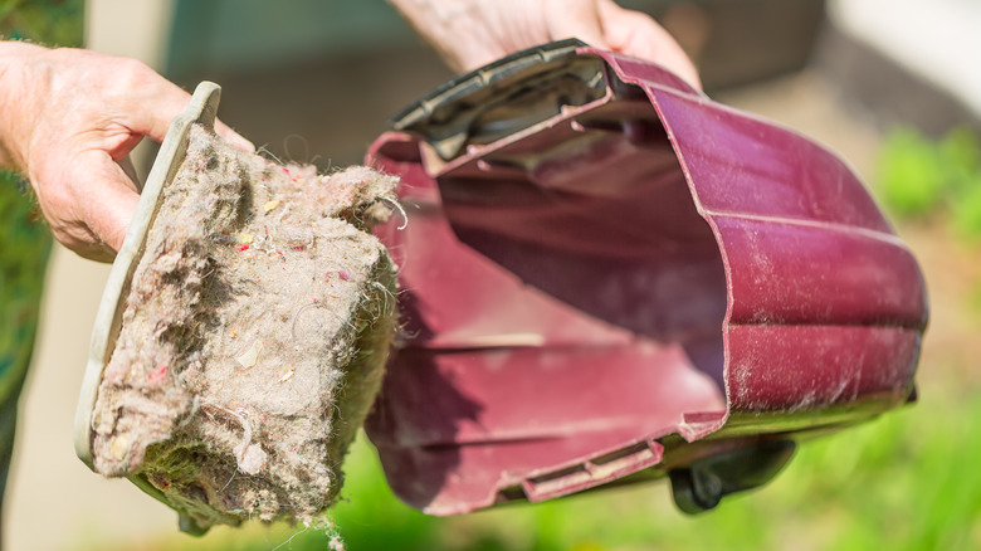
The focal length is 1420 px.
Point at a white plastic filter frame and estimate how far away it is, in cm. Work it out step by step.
Pixel: (131, 258)
Endpoints: (78, 454), (199, 84)
Size in the image = sqrt((199 - 78)^2 + (454 - 84)^2) = 389 px
Real size ≈ 17.0 cm
Distance = focal length * real size / size in the image = 1420 * 17.0 / 389 = 62.1 cm
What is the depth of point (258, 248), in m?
0.666
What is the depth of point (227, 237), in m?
0.659
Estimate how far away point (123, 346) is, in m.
0.621
